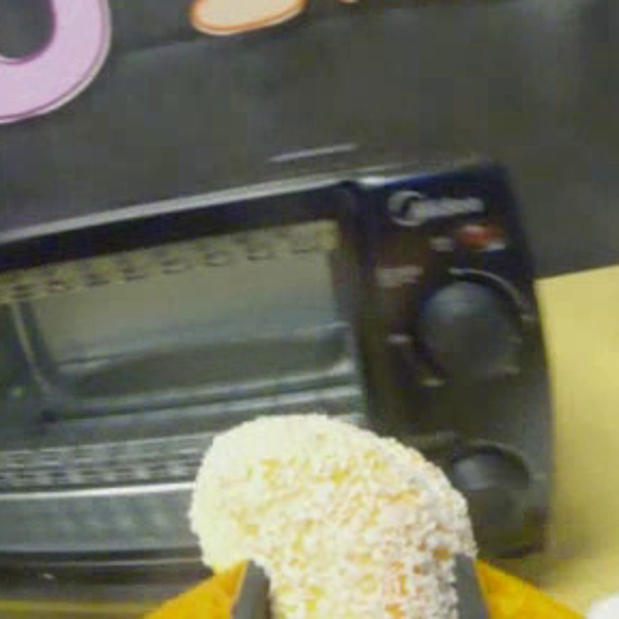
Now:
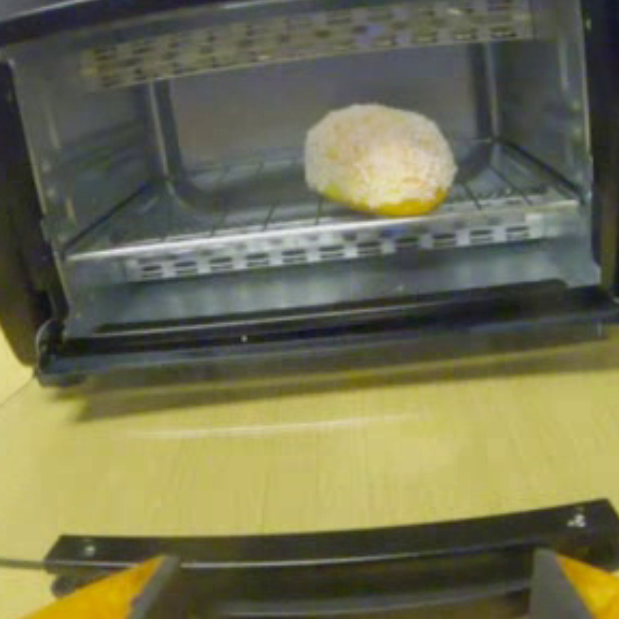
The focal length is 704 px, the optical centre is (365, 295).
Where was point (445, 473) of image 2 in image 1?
out of view
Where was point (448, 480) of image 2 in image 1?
out of view
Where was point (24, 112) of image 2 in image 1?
out of view
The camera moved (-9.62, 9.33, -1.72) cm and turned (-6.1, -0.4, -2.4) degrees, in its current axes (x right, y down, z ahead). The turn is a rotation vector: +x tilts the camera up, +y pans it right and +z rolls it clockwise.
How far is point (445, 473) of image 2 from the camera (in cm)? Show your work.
Same point in image 1: out of view, so can't triangulate
Depth ≈ 24.3 cm
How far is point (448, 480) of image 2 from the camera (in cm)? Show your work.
Same point in image 1: out of view, so can't triangulate
Depth ≈ 23.9 cm
